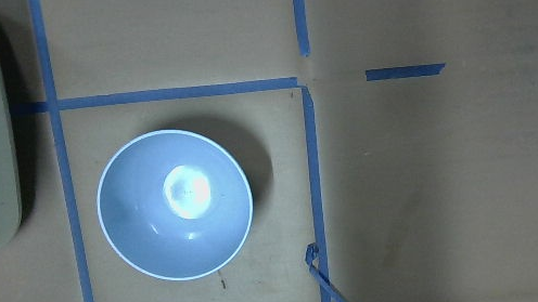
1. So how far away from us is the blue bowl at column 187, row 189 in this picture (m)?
0.490 meters
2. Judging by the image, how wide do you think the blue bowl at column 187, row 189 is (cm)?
13.6 centimeters
